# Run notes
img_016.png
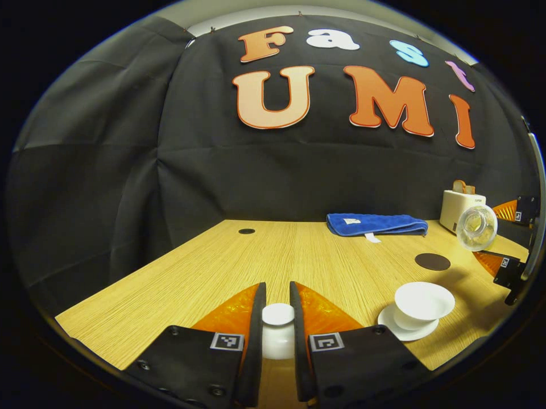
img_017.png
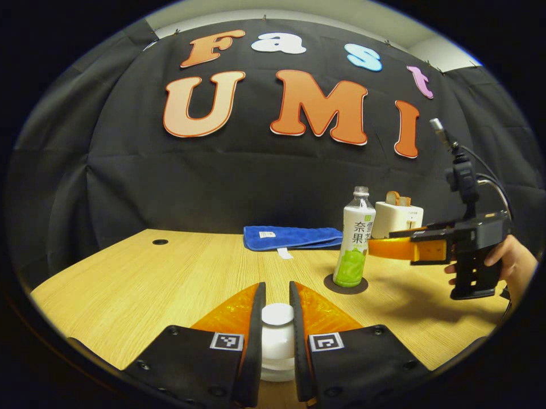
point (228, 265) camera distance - 42.7 centimeters
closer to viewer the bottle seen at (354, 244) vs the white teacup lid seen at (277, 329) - The white teacup lid
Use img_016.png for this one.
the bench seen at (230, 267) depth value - 35.6 centimeters
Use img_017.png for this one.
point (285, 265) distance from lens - 43.7 centimeters
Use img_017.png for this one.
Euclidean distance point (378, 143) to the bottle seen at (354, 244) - 51.5 centimeters
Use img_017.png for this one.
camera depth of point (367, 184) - 61.9 centimeters
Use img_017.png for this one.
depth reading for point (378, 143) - 57.7 centimeters
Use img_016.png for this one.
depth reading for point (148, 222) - 57.2 centimeters
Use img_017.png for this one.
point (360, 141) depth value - 57.9 centimeters
